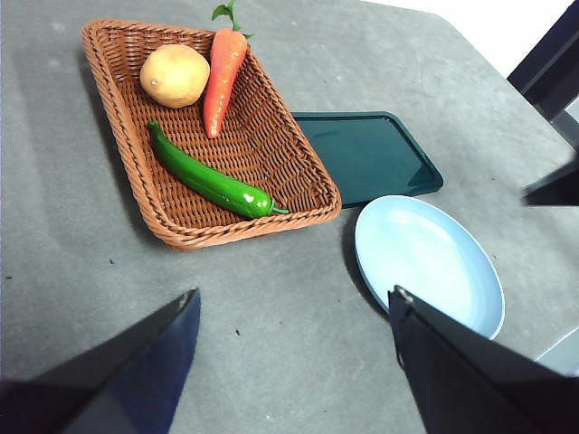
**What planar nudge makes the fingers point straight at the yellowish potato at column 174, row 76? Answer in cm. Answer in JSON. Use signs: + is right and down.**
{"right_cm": -12.7, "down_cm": -5.9}

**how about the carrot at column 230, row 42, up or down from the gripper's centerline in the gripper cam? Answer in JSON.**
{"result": "up"}

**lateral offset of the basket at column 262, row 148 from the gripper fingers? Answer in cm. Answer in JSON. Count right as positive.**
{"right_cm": -3.9}

